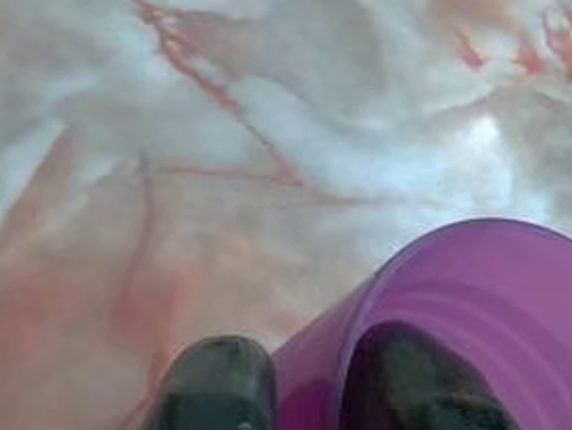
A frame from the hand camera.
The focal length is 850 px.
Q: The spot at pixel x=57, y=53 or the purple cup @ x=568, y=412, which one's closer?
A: The purple cup @ x=568, y=412.
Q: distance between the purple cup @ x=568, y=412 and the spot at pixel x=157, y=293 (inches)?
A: Approximately 4.1 in.
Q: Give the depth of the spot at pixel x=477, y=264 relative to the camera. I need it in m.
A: Approximately 0.137 m.
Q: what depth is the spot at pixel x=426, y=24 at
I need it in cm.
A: Approximately 30.1 cm.
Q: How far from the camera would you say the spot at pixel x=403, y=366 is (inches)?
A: Approximately 3.3 in.
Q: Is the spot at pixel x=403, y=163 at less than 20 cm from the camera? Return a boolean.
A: False
